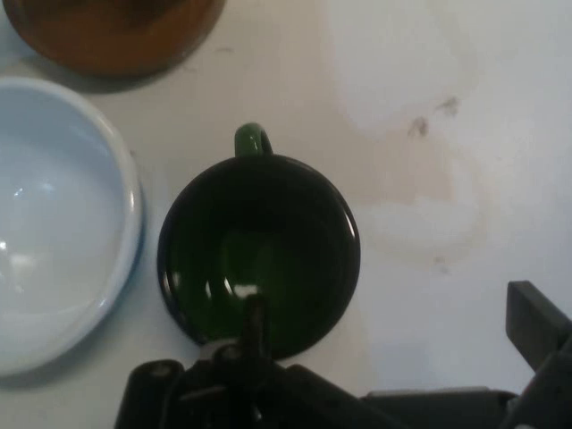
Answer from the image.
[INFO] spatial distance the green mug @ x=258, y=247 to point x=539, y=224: 15 centimetres.
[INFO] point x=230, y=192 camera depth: 24 centimetres.
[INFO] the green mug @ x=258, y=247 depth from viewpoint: 26 centimetres.
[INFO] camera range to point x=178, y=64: 32 centimetres.
